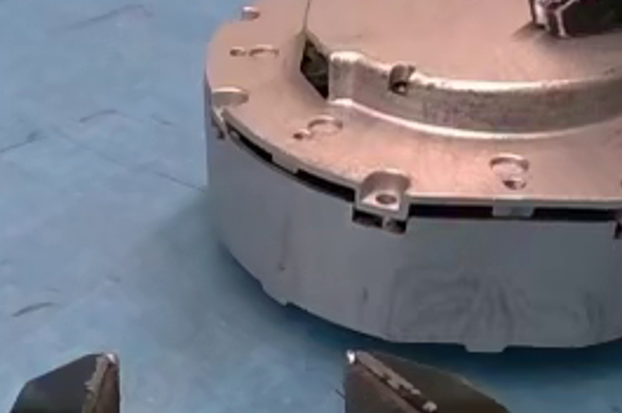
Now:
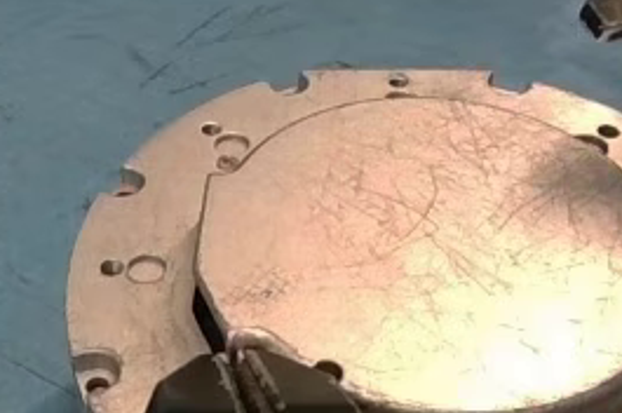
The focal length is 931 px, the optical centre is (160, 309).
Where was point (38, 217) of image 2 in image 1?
[174, 79]
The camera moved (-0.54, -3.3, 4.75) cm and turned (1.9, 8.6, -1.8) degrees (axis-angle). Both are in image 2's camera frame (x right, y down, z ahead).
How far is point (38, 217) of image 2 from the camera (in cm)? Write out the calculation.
In image 1: (174, 79)
Lens distortion: small
Corrected for the turn = (174, 79) rotated by (-1.9, -8.6, 1.8) degrees = (41, 108)
Parallax in y = 108 - 217 = -109 px
Pixels from centre = 108 - 309 = -201 px
Depth = (focal length · move down - pixels from centre · move ahead) / parallax = (931 · (-3.3) - (-201) · 4.75) / (-109) = (-3072.3 - (-954.75)) / (-109) = -2117.55 / (-109) = 19.4 cm
